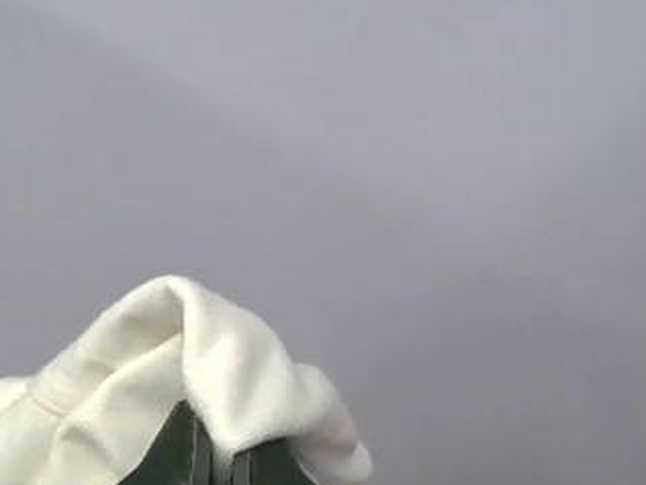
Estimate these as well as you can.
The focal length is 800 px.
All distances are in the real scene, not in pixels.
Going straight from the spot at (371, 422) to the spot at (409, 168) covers 8.6in.
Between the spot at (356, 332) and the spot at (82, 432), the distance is 17.0in.
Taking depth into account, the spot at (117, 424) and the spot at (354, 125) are 14.7in apart.
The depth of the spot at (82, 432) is 6.6in.
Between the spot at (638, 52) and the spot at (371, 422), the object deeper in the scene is the spot at (371, 422).
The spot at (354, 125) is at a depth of 20.3in.
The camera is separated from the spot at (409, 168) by 20.4in.
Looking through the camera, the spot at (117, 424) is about 6.4in away.
